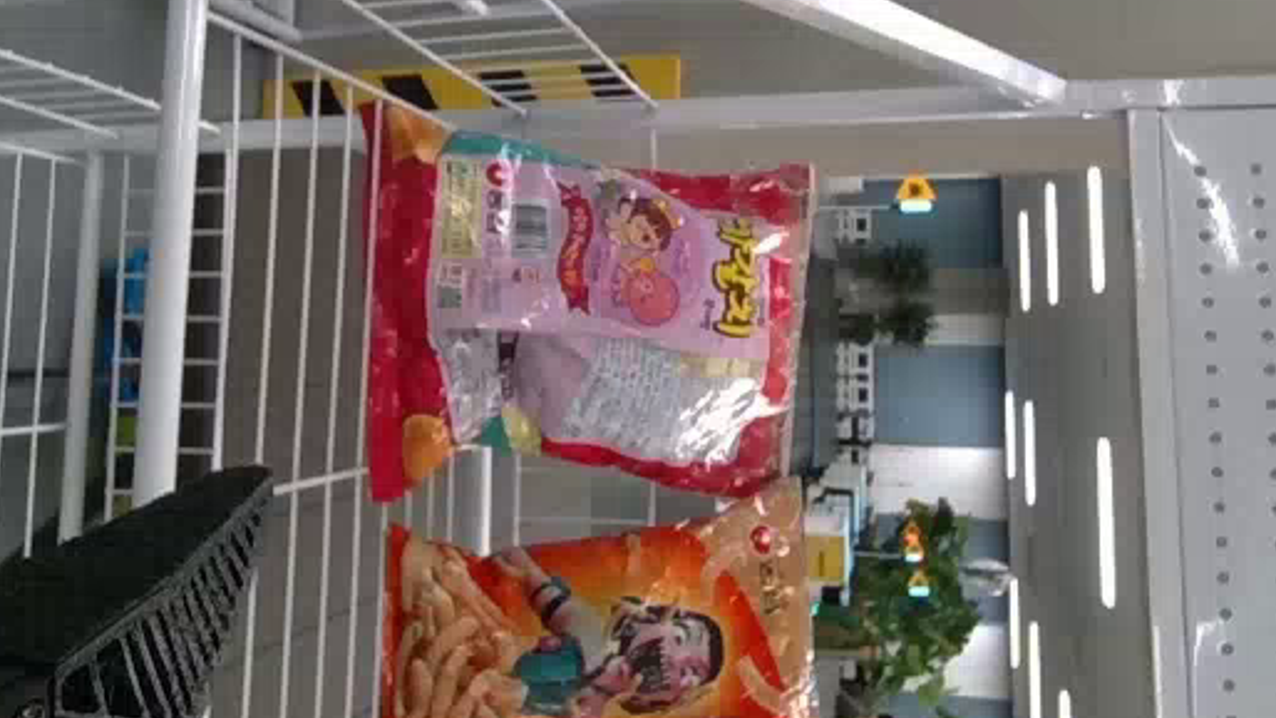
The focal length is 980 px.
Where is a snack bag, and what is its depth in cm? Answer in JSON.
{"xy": [602, 684], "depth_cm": 43.9}
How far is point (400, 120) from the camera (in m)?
0.440
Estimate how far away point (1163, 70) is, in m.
1.416
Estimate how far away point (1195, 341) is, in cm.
46.4
